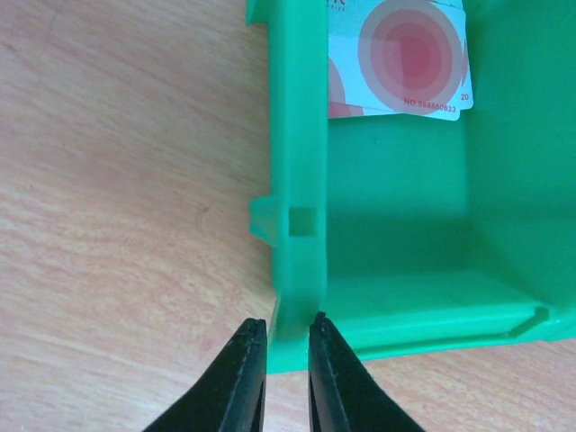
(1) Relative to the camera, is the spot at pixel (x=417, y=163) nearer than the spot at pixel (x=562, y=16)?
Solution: no
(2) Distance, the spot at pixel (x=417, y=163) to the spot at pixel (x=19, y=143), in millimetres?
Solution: 173
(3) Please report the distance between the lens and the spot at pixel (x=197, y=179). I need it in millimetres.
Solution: 151
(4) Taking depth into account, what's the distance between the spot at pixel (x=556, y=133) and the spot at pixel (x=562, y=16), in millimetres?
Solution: 43
